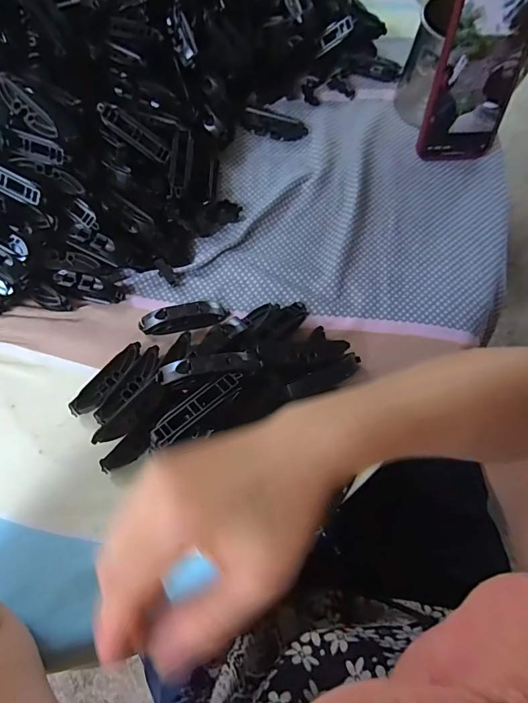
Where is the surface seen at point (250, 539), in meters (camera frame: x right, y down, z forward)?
(-0.005, 0.075, 0.165)

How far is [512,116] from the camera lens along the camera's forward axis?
195.2 centimetres

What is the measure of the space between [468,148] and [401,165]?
0.072 m

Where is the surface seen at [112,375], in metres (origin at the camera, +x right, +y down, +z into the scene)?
(-0.128, 0.021, 0.350)

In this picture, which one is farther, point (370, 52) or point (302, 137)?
point (370, 52)

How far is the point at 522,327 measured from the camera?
56.14 inches

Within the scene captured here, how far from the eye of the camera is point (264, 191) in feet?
1.583

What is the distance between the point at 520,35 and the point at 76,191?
434 mm

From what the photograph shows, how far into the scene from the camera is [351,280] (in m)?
0.427

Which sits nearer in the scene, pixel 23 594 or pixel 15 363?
pixel 23 594

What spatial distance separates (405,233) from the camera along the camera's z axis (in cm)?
46.5

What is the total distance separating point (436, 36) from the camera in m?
0.474

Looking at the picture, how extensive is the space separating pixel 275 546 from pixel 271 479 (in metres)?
0.027

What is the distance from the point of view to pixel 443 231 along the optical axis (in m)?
0.470

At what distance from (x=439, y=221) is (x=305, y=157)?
0.159 metres

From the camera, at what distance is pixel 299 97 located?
1.819ft

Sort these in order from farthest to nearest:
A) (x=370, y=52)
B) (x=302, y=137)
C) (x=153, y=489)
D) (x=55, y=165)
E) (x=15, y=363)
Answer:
(x=370, y=52) > (x=302, y=137) > (x=55, y=165) > (x=15, y=363) > (x=153, y=489)

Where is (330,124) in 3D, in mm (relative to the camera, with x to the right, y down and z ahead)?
(72, -256, 533)

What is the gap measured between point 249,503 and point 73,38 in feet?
1.526

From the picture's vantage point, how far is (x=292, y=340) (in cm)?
37.5

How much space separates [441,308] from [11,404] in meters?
0.394

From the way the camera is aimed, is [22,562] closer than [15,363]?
Yes

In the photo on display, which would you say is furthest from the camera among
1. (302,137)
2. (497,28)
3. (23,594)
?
(302,137)
